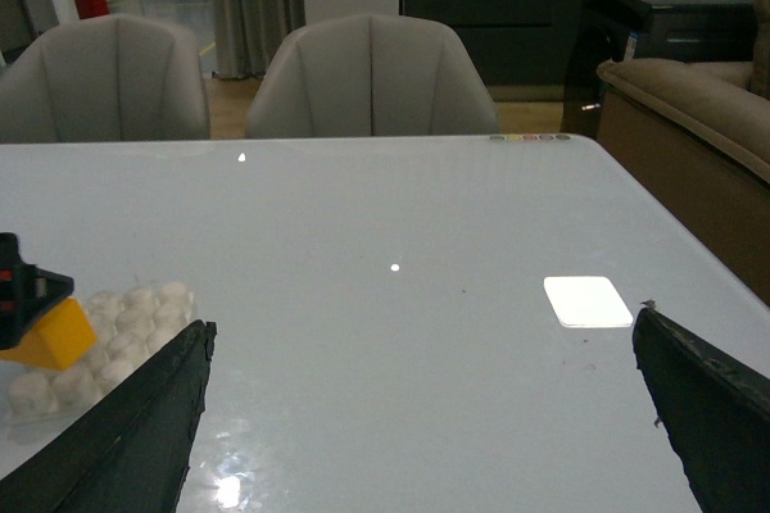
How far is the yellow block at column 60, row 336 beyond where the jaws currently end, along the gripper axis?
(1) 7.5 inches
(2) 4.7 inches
1

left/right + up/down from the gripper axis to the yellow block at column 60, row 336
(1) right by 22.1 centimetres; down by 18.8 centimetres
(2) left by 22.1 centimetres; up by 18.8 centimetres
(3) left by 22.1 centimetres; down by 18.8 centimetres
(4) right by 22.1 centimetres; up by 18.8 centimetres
3

